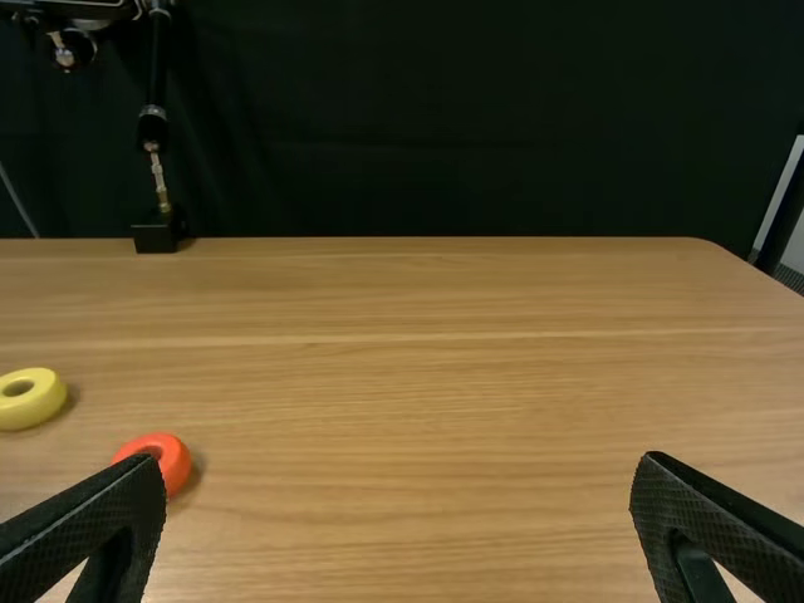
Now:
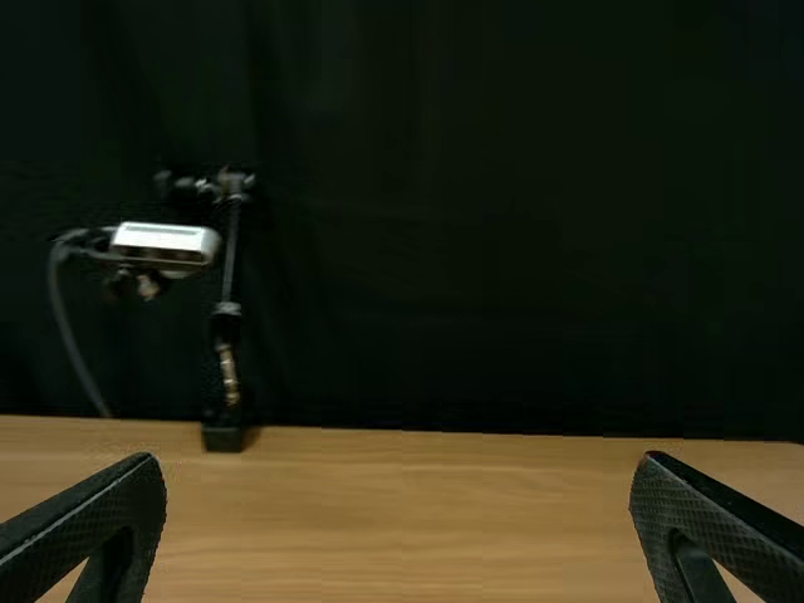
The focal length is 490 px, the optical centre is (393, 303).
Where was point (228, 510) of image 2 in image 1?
[161, 284]
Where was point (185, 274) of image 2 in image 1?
[100, 24]
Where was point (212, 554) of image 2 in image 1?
[146, 307]
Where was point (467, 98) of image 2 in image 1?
out of view
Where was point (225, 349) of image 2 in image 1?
[154, 151]
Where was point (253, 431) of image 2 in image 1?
[185, 241]
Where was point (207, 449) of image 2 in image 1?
[140, 251]
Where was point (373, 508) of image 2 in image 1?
[302, 278]
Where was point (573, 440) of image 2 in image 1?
[492, 239]
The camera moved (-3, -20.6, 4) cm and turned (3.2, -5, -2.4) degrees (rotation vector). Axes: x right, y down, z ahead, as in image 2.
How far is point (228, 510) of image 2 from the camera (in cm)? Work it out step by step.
Match in image 1: (161, 284)
Lens distortion: small
Without the rotation = (161, 284) rotated by (-3.2, 5, 2.4) degrees = (212, 303)
Parallax in y = 303 - 510 = -207 px
Pixels from centre = 303 - 303 = 0 px
Depth = (focal length · move down - pixels from centre · move ahead) / parallax = (490 · (-20.6) - 0 · 4) / (-207) = (-10094 - 0) / (-207) = -10094 / (-207) = 48.8 cm
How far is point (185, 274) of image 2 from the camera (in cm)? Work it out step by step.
Match in image 1: (100, 24)
Lens distortion: small
Without the rotation = (100, 24) rotated by (-3.2, 5, 2.4) degrees = (173, 60)
Parallax in y = 60 - 274 = -214 px
Pixels from centre = 60 - 303 = -243 px
Depth = (focal length · move down - pixels from centre · move ahead) / parallax = (490 · (-20.6) - (-243) · 4) / (-214) = (-10094 - (-972)) / (-214) = -9122 / (-214) = 42.6 cm
